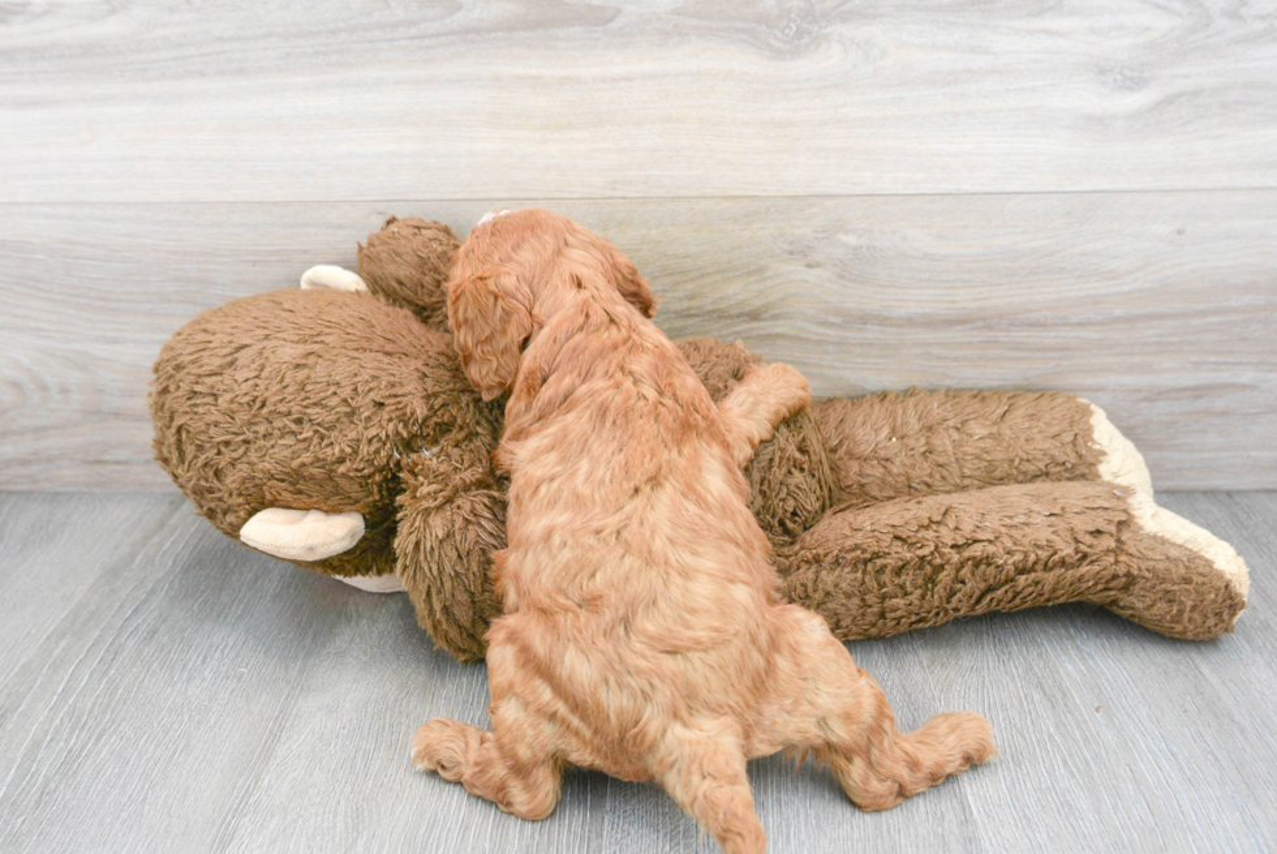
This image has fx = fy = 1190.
**How far is the brown plush toy from me, looking through this camera?**
about 696 mm

**need width of the brown plush toy**
about 203 mm

**Give me a length estimate for the brown plush toy.**
about 600 mm

